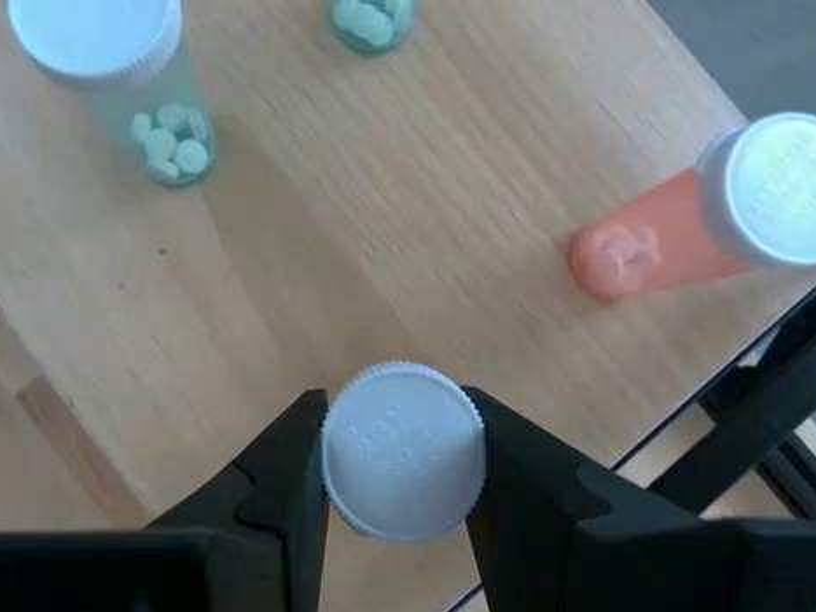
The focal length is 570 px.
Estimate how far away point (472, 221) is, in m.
0.155
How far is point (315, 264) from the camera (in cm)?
15.2
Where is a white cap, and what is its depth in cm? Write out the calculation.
Pixel: (402, 450)
Edge pixels: (403, 362), (403, 542)
Size in pixels = 542 - 362 = 180 px
True size: about 2.7 cm
Distance = focal length * true size / size in pixels = 570 * 2.7 / 180 = 8.6 cm
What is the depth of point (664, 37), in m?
0.163
